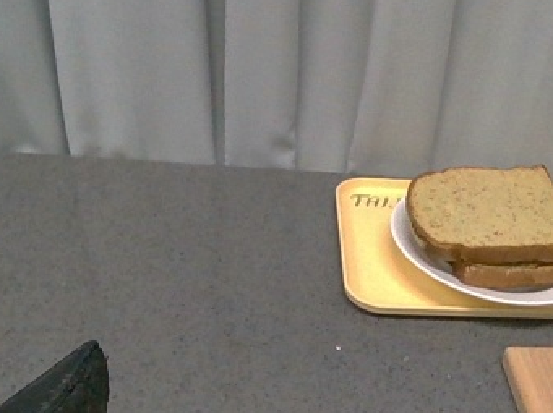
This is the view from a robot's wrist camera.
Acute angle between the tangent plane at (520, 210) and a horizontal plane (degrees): 11°
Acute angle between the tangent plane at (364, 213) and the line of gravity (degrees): 89°
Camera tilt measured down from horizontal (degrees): 29°
